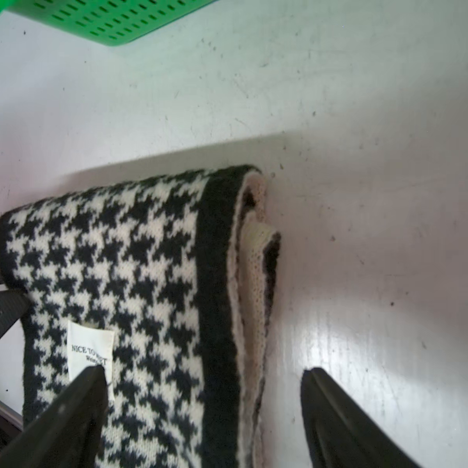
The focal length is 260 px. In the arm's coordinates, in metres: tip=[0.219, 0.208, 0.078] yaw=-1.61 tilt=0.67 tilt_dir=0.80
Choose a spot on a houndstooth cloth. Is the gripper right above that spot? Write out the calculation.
Houndstooth cloth: pixel (121, 257)
Going straight down, the gripper lands at: (231, 363)
Gap right in the picture: about -0.070 m
Gap up in the picture: about 0.036 m
Picture right, in the arm's axes = (cos(yaw), sin(yaw)) = (cos(-1.61), sin(-1.61)) = (-0.039, -0.999)
Picture up, in the arm's axes = (-sin(yaw), cos(yaw)) = (0.999, -0.039)
Move = gap right * picture right + gap up * picture up = -0.070 * (-0.039, -0.999) + 0.036 * (0.999, -0.039) = (0.039, 0.069) m
Target = tip + move = (0.219, 0.208) + (0.039, 0.069) = (0.258, 0.277) m
Length of the move = sqrt(0.039^2 + 0.069^2) = 0.079 m
Lined up (within 0.02 m)? 0.079 >= 0.02, so no
